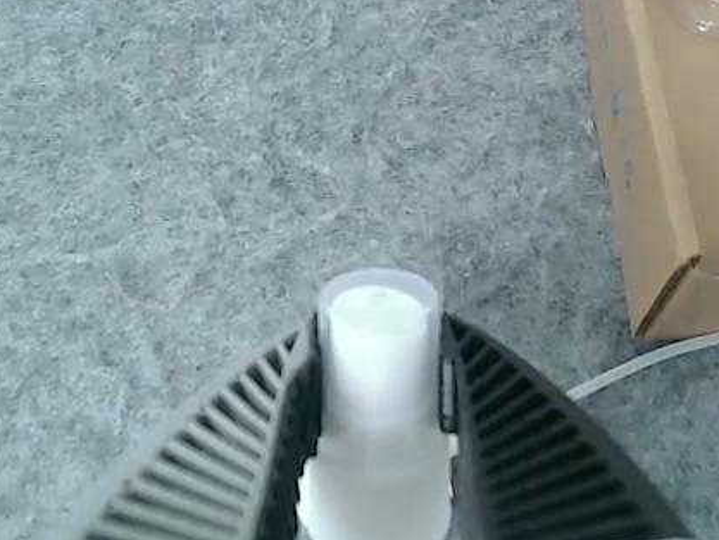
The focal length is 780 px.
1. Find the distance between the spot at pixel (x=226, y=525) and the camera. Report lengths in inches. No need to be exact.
Maybe 4 in.
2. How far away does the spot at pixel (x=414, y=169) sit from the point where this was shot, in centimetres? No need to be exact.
Maybe 28 cm.
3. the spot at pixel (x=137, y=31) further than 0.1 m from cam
Yep
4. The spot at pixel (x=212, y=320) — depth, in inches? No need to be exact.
Its depth is about 10 in.
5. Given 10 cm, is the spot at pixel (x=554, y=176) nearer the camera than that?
Nope
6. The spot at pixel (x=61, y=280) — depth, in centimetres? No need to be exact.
It's about 28 cm away.
